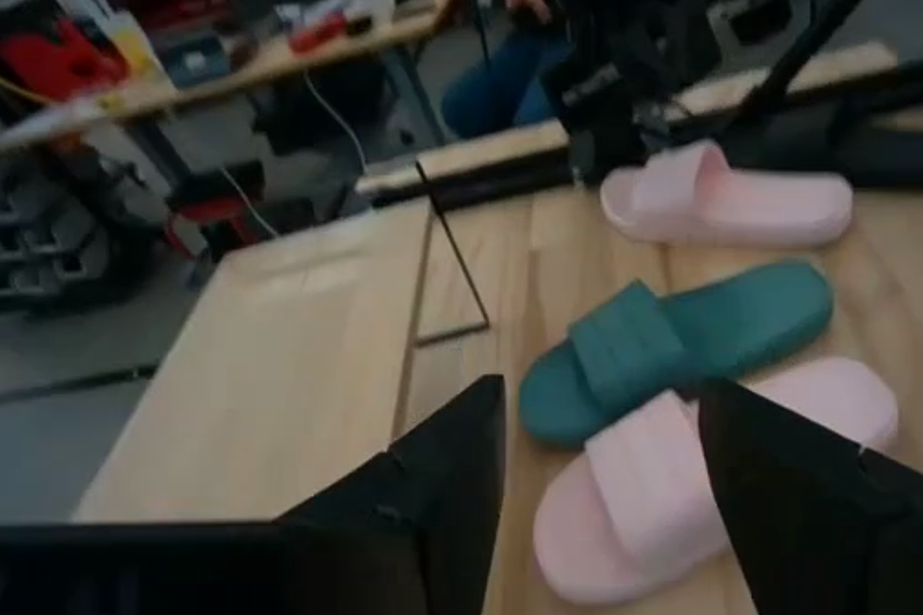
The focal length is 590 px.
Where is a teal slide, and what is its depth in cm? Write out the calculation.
Position in the image: (646, 345)
Edges: (518, 403), (817, 273)
Apparent size = √((817 - 518)² + (403 - 273)²) = 326 px
True size ≈ 26.0 cm
Depth = focal length · true size / apparent size = 590 · 26.0 / 326 = 47.1 cm
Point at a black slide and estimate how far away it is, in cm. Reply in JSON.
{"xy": [816, 141], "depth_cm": 57.1}
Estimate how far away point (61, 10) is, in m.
2.210
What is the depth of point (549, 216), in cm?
69.4
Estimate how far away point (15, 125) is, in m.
2.239
